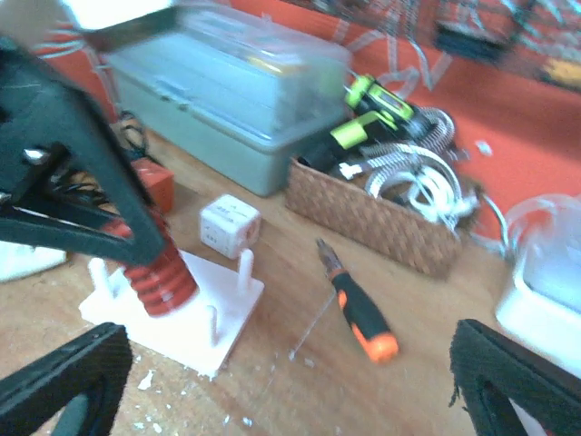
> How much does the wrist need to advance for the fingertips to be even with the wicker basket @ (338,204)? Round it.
0.38 metres from the fingertips.
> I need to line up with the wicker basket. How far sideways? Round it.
About 0.06 metres right.
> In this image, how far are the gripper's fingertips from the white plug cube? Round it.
About 0.34 metres from the white plug cube.
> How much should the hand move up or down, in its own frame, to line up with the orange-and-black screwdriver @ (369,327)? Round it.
You'd move 0.20 metres down.
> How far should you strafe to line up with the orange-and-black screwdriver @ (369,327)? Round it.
0.08 metres right.
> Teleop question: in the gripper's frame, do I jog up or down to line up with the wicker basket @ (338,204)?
It's down.
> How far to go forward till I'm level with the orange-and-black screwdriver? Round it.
About 0.21 metres along the axis.
